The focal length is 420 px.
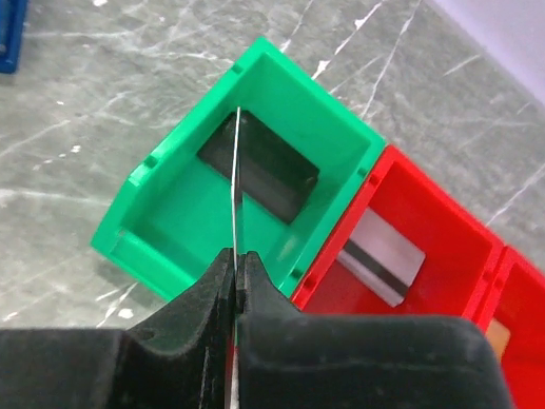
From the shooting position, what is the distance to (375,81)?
420mm

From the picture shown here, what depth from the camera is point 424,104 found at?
43.3cm

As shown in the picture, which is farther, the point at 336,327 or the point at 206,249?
the point at 206,249

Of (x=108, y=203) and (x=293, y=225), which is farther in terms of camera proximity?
(x=293, y=225)

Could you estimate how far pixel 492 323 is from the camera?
385 mm

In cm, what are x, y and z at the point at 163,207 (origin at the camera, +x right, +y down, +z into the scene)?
(-8.4, 0.2, 31.8)

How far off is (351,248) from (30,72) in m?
0.293

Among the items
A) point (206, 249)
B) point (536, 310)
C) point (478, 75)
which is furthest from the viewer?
point (478, 75)

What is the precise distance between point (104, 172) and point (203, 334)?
0.268 meters

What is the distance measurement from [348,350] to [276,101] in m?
0.306

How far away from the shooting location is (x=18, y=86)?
0.305 meters

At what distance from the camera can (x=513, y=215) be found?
0.437 m

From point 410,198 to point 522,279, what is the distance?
0.107 metres

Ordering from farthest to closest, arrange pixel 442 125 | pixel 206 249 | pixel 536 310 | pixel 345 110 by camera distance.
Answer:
pixel 442 125
pixel 536 310
pixel 206 249
pixel 345 110

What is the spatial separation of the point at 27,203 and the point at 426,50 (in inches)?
16.29

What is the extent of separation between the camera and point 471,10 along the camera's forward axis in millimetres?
475

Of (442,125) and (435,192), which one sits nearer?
(435,192)

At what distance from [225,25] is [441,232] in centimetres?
26.1

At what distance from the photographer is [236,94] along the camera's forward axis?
0.305m

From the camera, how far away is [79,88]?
320 mm

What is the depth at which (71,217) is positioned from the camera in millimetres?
296

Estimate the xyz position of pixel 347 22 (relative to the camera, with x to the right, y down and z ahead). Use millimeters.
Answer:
(76, -186, 427)

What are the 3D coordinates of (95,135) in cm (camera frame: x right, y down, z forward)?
(-13.7, -5.4, 31.6)
